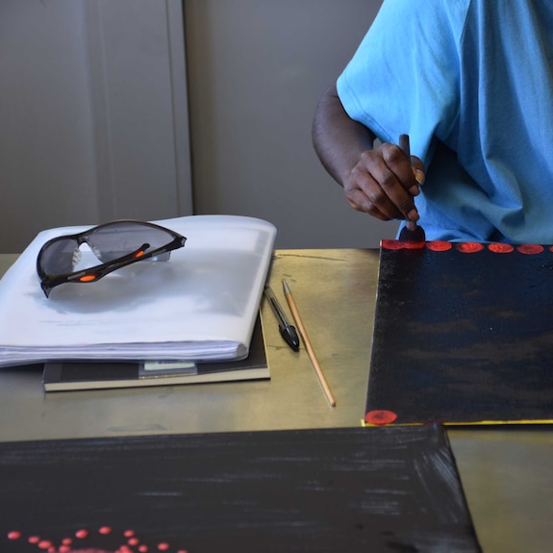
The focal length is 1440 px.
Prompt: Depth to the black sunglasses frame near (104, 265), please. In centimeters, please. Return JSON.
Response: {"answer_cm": 139}

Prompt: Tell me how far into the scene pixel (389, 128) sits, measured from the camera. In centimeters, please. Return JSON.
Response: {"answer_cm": 179}

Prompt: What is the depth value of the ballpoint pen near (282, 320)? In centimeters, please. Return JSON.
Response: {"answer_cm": 142}

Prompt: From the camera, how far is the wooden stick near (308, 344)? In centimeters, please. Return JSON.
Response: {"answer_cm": 137}

